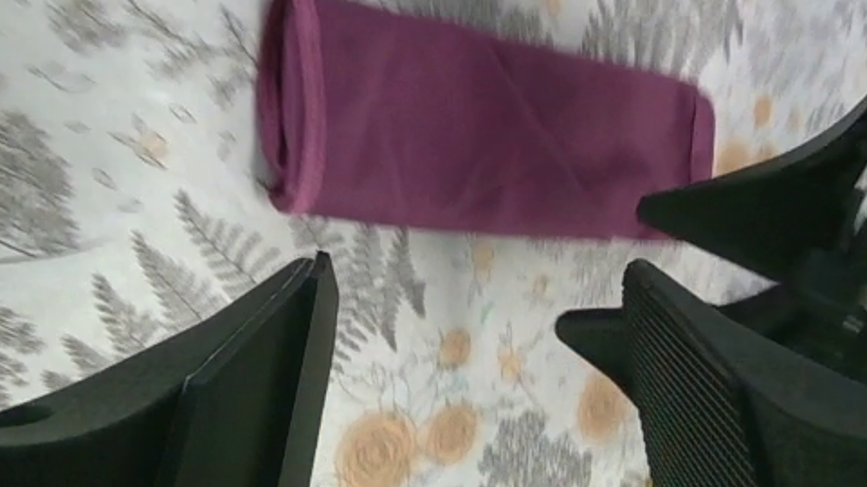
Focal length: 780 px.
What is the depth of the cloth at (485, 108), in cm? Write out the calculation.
Real span ≈ 8.7 cm
Endpoints: (456, 229), (502, 38)
Span in pixels = √((502 − 456)² + (229 − 38)²) = 196 px
Depth = focal length × real span / span in pixels = 780 × 8.7 / 196 = 34.6 cm
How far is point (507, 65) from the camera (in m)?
0.350
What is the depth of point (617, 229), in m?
0.406
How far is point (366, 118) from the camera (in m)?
0.298
